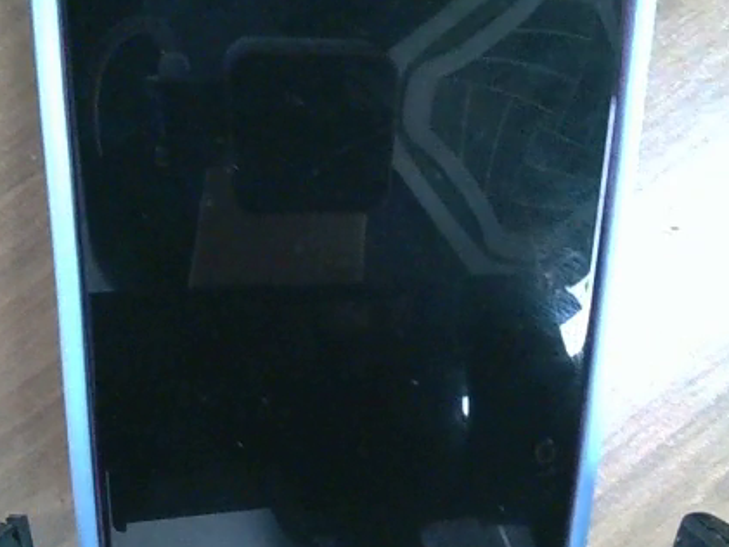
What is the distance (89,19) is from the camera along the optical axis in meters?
0.082

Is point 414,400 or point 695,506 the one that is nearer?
point 414,400

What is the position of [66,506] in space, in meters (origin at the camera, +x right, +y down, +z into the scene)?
(-0.048, 0.037, 0.105)

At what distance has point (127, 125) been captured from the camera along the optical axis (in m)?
0.085

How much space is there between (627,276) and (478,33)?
0.046m

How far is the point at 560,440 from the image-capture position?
0.335ft

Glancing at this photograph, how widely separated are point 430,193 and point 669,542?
0.265 ft

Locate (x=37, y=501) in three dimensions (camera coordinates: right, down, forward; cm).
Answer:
(-5.2, 3.6, 10.4)

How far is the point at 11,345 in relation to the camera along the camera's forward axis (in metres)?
0.098

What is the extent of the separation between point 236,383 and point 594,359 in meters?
0.052

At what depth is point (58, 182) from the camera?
8.4 centimetres

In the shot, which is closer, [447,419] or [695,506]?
[447,419]

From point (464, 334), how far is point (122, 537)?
0.189 feet

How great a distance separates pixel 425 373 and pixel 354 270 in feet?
0.060

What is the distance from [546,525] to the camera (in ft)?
0.342

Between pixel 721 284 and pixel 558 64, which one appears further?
pixel 721 284

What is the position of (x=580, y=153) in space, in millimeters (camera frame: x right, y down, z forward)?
(29, -16, 95)

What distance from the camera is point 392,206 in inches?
3.65

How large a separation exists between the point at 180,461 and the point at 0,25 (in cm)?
6.4

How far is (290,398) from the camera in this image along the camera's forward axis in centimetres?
9.5

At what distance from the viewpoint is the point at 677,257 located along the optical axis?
0.110m
